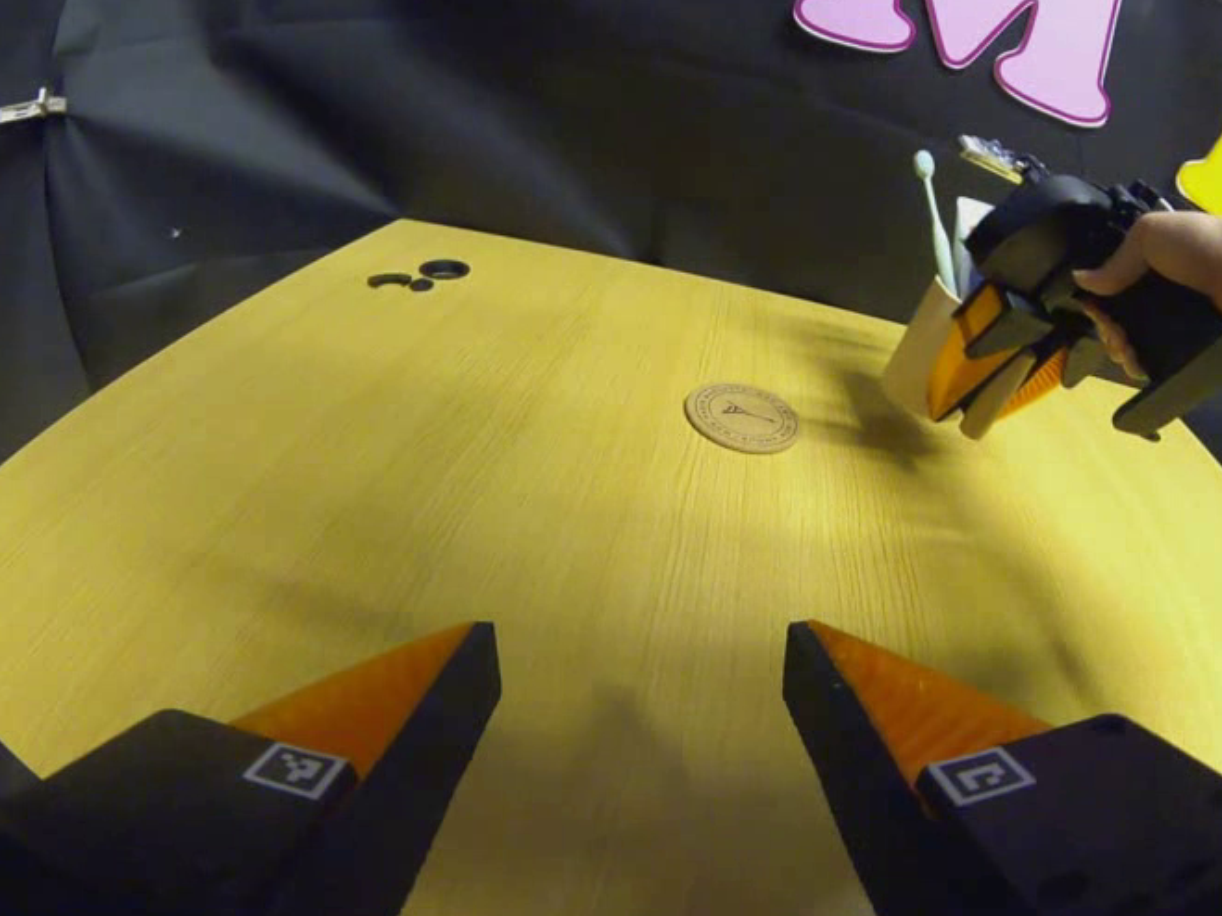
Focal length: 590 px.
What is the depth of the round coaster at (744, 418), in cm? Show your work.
True size ≈ 9.5 cm
Edges: (684, 398), (798, 436)
Apparent size = sqrt((798 - 684)^2 + (436 - 398)^2) = 120 px
Depth = focal length * true size / apparent size = 590 * 9.5 / 120 = 46.7 cm
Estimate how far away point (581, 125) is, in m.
0.579
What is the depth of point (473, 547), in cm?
29.2
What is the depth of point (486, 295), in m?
0.560
